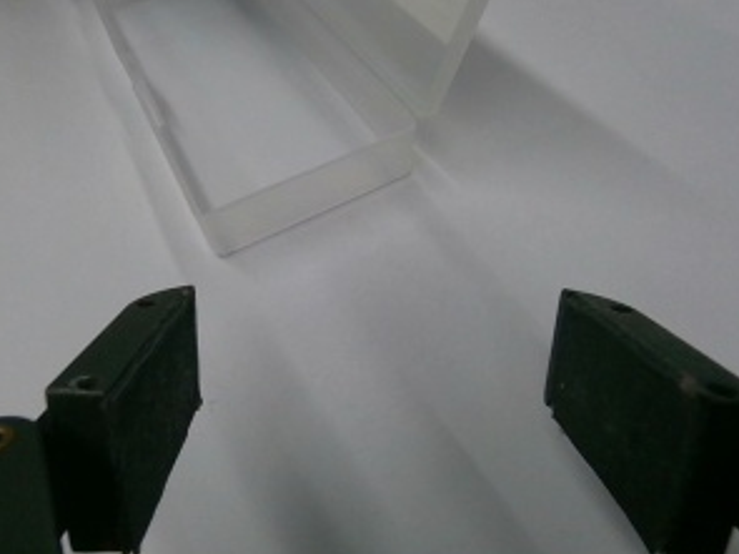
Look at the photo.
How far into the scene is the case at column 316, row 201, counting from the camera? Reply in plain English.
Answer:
16.5 cm or so.
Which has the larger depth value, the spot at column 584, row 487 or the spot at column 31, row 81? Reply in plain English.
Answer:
The spot at column 31, row 81 lies farther out.
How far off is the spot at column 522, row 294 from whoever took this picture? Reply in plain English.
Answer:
15.0 cm, roughly.
